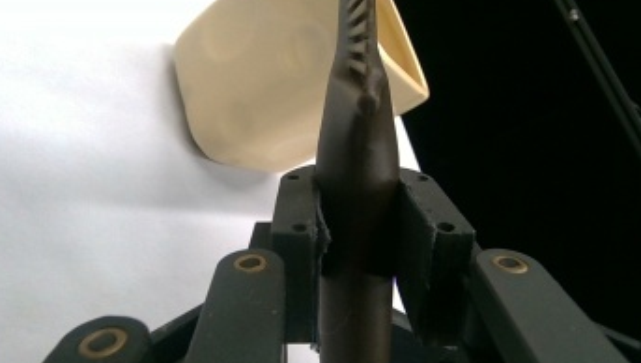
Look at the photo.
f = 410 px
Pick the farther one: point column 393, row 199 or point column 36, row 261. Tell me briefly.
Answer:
Farther: point column 36, row 261
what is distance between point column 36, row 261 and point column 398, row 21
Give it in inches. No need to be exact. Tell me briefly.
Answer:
My estimate is 8in.
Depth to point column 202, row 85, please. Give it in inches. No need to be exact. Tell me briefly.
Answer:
Maybe 8in.
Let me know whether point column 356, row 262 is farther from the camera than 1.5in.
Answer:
Yes
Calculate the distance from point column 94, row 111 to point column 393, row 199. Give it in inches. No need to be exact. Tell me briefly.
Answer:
Estimated: 6in.
